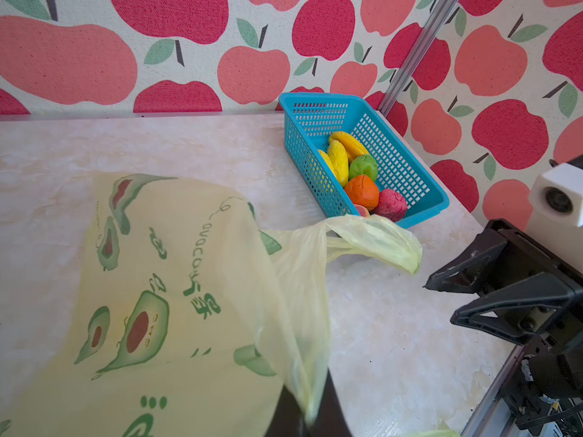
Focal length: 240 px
Operator: Does the camera see the spot at <473, 71> at a greater distance than the spot at <396, 316>? Return a boolean.
Robot: true
Operator: In this picture, how far from the camera is the spot at <122, 79>? Reply in plain English.
Robot: Estimated at 47.9 cm.
Operator: how much farther is the spot at <494, 181> compared to the spot at <363, 296>
Reply in plain English.
Robot: Depth difference is 23.1 cm.
Operator: What distance separates the spot at <368, 359> from the camera? Reply in plain English.
Robot: Roughly 36.8 cm from the viewpoint.
Operator: is the camera less than 90 cm away from the spot at <127, 83>
Return a boolean.
Robot: true
Operator: What is the distance between the spot at <368, 359> and the spot at <396, 316>, measured point to point? Reply in plain English.
Robot: Around 9.6 cm, point to point.
Operator: Can you estimate how far the spot at <494, 181> is from the spot at <127, 83>? Reply in plain English.
Robot: Roughly 91.8 cm in a straight line.
